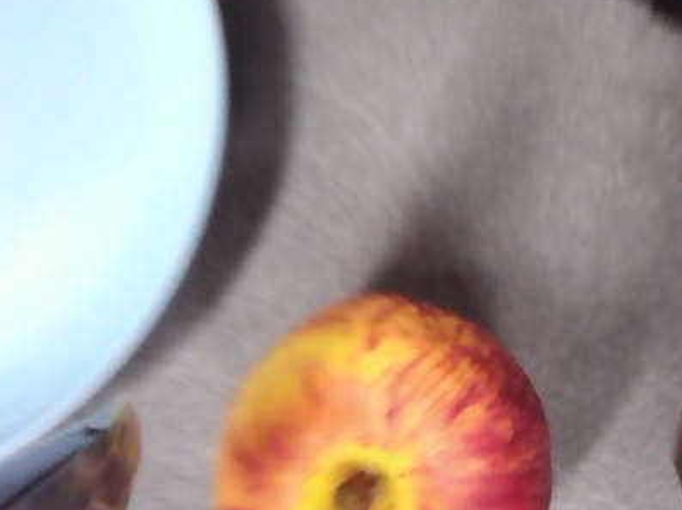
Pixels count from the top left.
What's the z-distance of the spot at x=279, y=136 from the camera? 21.3cm.
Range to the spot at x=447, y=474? 13.7cm.
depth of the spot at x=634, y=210 19.9cm.
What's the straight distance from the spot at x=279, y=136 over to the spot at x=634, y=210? 9.7cm.
